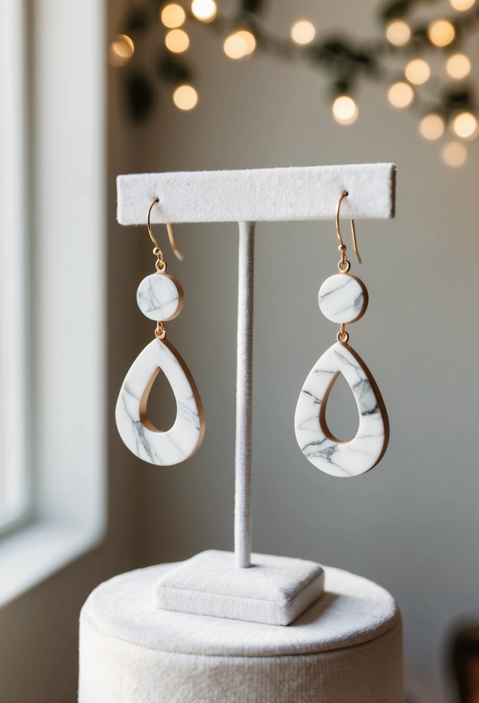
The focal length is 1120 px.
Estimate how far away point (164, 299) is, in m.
0.292
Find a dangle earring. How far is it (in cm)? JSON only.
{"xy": [357, 376], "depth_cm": 28.0}
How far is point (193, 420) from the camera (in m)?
0.290
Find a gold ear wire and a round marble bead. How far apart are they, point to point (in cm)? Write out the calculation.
Gold ear wire: pixel (338, 232), depth ≈ 27.9 cm
Round marble bead: pixel (342, 298), depth ≈ 27.8 cm
Offset across the image ≈ 1.6 cm
Depth offset = 27.9 - 27.8 = 0.1 cm
Straight-line distance = √(offset across the image² + depth offset²) = √(1.6² + 0.1²) = 1.6 cm
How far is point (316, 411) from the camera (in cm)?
28.5
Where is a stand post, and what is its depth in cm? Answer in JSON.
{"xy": [243, 399], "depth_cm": 30.2}
